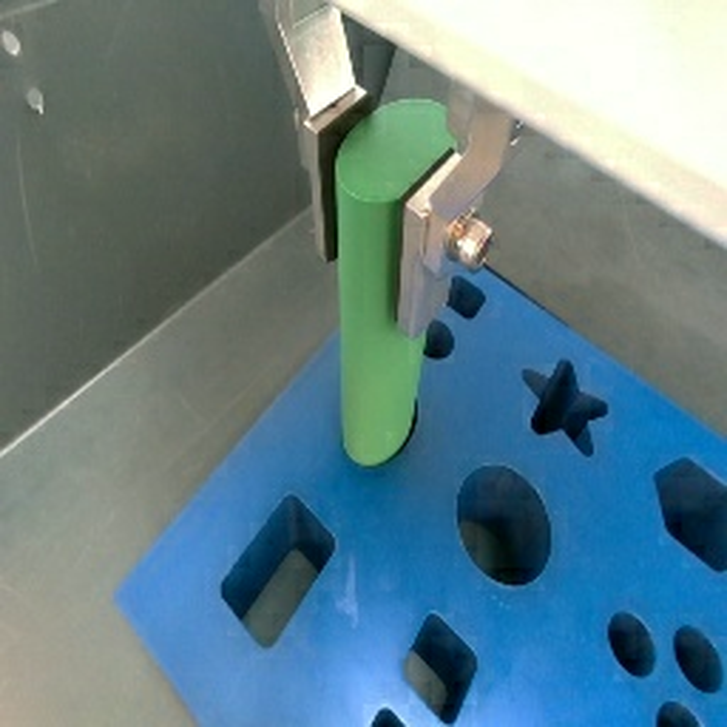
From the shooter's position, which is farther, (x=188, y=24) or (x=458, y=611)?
(x=188, y=24)

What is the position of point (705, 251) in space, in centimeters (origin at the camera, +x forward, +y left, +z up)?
(27.7, -22.1, 5.3)

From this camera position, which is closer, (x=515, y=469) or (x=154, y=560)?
(x=154, y=560)

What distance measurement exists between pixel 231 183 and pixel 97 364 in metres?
0.128

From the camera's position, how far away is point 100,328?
10.84 inches

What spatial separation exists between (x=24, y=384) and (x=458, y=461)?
244mm

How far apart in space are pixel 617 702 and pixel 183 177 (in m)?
0.308

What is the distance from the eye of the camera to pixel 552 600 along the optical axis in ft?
0.604

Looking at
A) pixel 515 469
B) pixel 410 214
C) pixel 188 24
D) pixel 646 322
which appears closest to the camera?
pixel 410 214

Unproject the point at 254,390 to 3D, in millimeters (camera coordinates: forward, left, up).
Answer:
(284, 65, -13)

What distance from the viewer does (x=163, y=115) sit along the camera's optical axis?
0.266m

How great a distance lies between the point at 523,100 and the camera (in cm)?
7.4

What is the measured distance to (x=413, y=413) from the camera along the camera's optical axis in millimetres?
222

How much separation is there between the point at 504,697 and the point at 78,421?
0.254 metres

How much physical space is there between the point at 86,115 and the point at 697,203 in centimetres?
27.3

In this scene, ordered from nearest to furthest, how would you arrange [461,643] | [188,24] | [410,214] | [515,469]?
[410,214], [461,643], [515,469], [188,24]

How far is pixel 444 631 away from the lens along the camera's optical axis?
0.182 metres

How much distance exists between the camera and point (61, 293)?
0.830 ft

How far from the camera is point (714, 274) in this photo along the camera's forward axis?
0.905 feet

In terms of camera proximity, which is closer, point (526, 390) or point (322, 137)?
point (322, 137)

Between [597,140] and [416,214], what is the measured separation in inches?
1.92

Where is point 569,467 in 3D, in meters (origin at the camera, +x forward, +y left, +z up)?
(0.215, -0.104, -0.038)

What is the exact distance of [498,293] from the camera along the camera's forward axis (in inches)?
10.58
